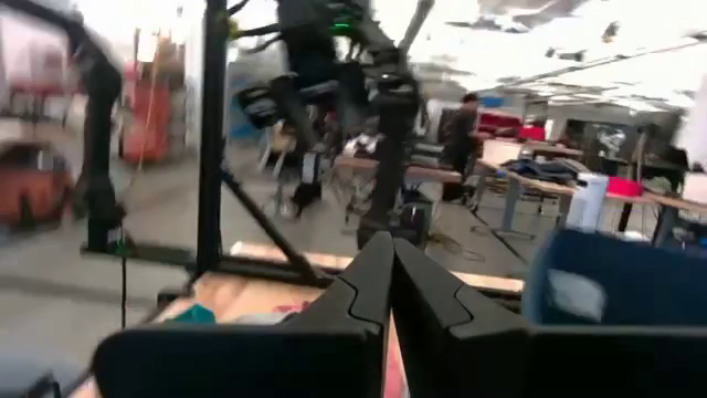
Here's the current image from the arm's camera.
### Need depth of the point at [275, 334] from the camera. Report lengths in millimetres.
Its depth is about 35 millimetres.

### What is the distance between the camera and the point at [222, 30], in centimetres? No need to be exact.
62 centimetres or so.

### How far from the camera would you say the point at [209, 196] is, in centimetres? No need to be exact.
I'd estimate 70 centimetres.

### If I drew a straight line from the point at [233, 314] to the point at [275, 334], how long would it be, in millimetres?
Best guess: 650 millimetres.

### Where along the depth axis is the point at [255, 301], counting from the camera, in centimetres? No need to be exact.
67 centimetres.

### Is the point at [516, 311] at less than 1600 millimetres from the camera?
Yes

